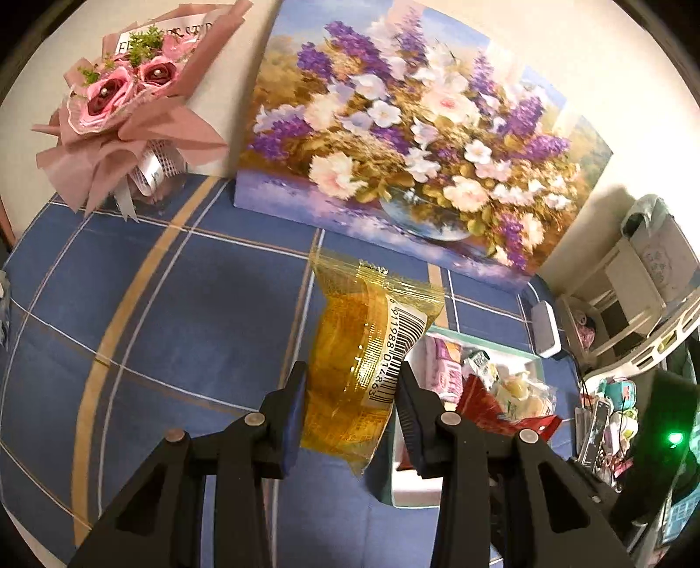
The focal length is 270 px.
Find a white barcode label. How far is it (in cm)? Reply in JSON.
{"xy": [404, 320], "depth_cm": 10.8}
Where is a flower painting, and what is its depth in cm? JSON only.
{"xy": [394, 129], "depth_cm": 30.9}
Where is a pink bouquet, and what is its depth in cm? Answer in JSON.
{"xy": [144, 140], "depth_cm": 18.1}
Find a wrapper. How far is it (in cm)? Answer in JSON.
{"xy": [375, 316], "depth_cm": 10.4}
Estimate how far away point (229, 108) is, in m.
0.328
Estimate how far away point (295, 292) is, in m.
0.348
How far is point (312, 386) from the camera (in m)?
0.101
